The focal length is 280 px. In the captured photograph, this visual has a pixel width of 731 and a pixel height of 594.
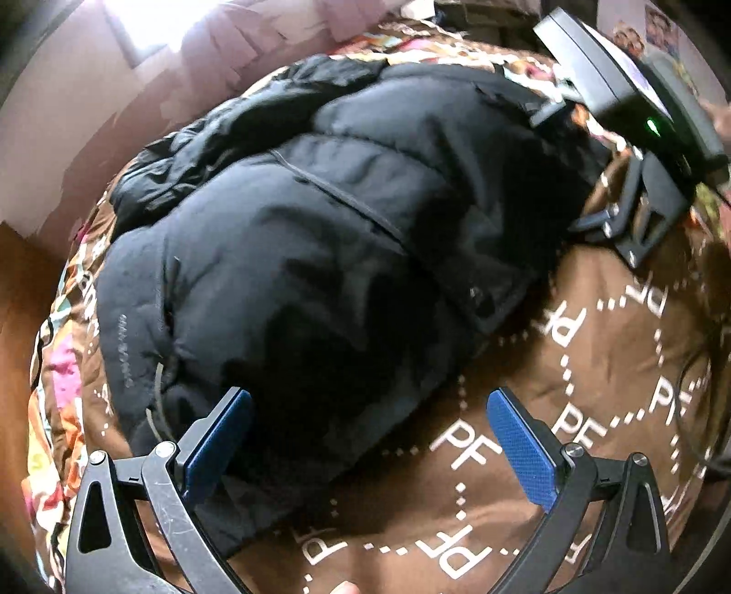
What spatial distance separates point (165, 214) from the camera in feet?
0.778

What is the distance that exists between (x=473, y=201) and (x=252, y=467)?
0.651 ft

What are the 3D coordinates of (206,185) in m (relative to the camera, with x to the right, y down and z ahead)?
(-0.139, -0.106, 0.202)

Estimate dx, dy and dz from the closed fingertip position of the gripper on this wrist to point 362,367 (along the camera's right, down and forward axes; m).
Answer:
(-0.001, -0.005, 0.006)

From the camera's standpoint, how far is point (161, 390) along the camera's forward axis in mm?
110

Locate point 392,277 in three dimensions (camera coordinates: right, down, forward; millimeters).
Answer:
(15, -16, 152)

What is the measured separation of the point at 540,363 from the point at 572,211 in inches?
4.57

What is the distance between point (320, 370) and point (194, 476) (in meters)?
0.077

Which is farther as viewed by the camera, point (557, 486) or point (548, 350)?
point (548, 350)

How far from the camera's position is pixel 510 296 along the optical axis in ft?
0.510

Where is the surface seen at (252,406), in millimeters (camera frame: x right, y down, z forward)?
(-49, 44, 111)

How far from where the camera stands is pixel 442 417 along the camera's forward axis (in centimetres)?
14.9

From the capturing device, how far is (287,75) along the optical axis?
41.4cm

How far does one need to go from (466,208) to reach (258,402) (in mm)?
163

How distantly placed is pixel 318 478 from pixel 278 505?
2.6 centimetres

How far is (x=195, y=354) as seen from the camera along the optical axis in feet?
0.387

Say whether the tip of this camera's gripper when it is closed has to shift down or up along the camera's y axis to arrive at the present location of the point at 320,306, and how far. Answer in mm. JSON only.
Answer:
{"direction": "up", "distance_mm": 35}

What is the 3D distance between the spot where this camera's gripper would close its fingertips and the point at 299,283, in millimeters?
57

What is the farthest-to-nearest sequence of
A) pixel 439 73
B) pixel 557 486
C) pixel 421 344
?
pixel 439 73 > pixel 421 344 > pixel 557 486

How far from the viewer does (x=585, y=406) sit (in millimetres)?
114

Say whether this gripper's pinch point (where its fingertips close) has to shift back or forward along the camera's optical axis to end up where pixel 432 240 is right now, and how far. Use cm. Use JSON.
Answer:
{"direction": "forward", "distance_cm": 3.0}

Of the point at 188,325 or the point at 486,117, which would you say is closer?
the point at 188,325

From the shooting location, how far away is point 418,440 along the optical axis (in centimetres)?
14.3

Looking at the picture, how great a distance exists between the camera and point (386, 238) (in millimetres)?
161

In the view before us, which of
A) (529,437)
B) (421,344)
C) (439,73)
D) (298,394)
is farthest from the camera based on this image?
(439,73)

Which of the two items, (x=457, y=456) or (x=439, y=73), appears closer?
(x=457, y=456)

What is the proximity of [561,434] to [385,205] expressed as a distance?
0.178 m
